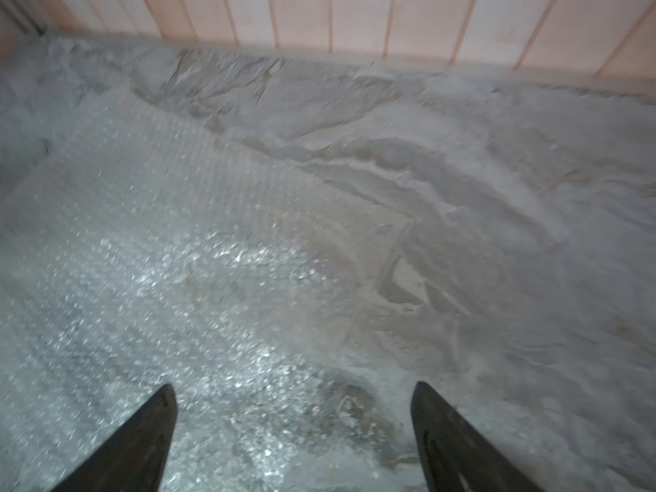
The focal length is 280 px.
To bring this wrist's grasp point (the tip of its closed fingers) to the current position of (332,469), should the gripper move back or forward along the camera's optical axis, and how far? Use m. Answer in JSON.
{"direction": "forward", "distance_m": 0.092}

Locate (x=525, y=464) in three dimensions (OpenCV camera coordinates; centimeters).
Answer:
(12.0, 12.5, 18.6)

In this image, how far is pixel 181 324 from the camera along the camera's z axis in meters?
0.228

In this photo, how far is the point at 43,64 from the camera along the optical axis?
40.2 cm

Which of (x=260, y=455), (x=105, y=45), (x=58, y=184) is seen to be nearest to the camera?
(x=260, y=455)

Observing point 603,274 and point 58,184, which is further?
point 58,184

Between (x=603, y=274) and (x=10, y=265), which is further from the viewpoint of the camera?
(x=10, y=265)

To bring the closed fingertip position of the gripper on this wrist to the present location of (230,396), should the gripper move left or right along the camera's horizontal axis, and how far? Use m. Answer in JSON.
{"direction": "left", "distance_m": 0.066}

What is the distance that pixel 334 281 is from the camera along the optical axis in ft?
0.771

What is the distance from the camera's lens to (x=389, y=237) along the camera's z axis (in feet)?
0.812

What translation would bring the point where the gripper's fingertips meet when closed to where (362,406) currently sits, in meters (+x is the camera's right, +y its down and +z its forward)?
(0.034, 0.056, 0.105)

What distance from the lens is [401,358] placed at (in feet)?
0.692

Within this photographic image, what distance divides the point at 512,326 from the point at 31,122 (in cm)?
62.0

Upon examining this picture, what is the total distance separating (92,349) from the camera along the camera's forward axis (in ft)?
0.735

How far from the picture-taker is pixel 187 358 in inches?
8.55

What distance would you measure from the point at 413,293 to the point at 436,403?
15.2cm

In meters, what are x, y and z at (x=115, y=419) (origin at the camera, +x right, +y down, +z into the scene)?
(-0.170, 0.129, 0.203)

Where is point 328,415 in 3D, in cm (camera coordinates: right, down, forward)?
(-0.1, 11.3, 19.9)

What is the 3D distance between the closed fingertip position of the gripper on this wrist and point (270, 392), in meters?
0.127

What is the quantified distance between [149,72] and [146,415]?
0.452 metres

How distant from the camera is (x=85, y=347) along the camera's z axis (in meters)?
0.225

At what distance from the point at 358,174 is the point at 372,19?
0.602ft

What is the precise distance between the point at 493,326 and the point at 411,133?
0.181 meters

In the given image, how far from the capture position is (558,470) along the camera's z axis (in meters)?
0.185

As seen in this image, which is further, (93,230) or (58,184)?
(58,184)

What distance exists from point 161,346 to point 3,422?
0.481ft

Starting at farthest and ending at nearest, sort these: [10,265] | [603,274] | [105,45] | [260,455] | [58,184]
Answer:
[105,45] > [58,184] > [10,265] > [603,274] > [260,455]
